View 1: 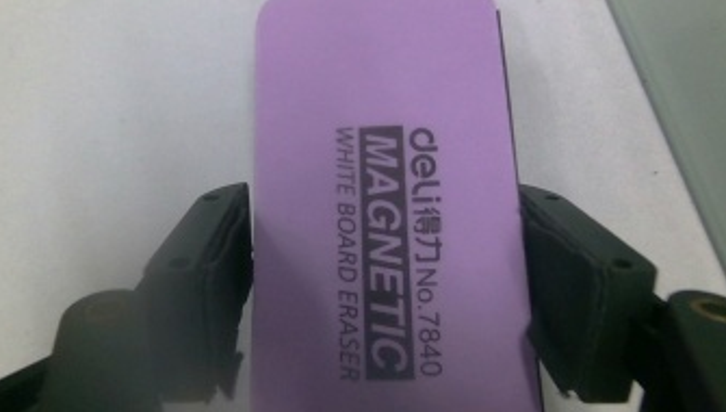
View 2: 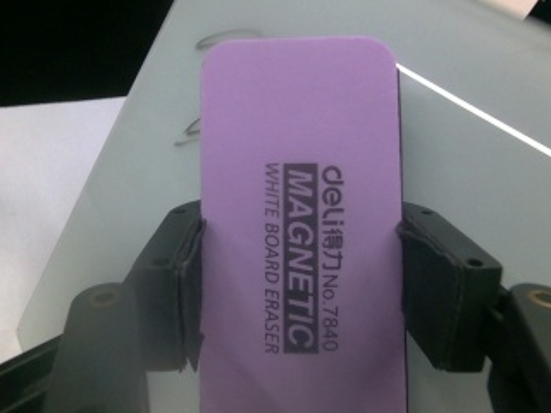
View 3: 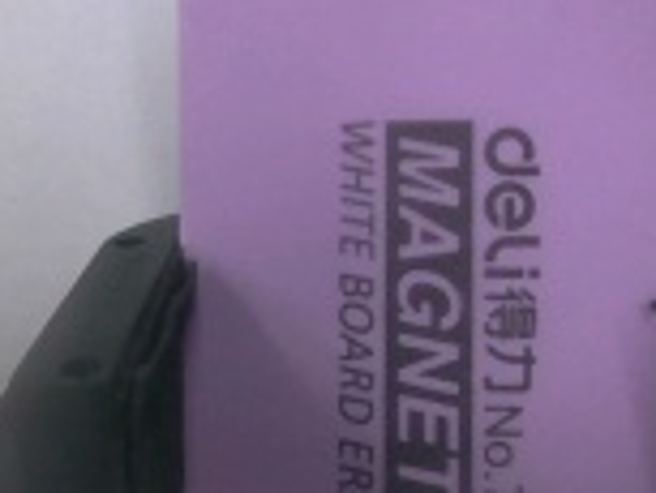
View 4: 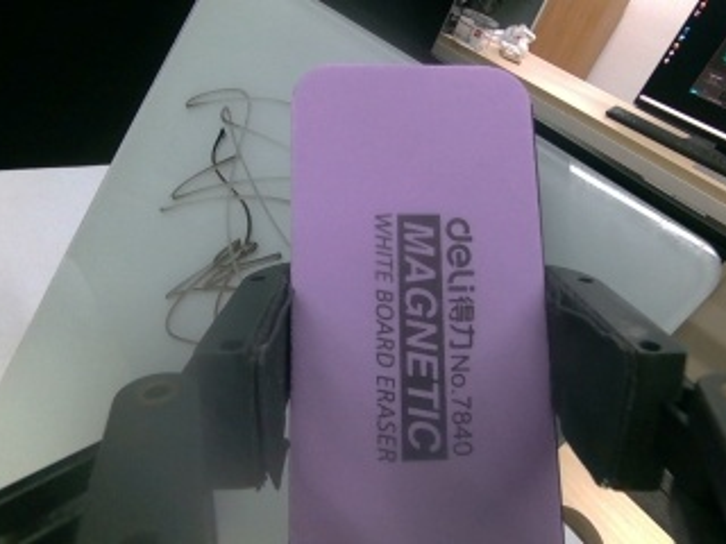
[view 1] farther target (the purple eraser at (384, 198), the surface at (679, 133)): surface at (679, 133)
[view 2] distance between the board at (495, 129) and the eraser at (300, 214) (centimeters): 7
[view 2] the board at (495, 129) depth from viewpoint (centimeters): 11
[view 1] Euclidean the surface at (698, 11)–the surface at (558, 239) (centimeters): 7
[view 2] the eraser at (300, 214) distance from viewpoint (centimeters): 9
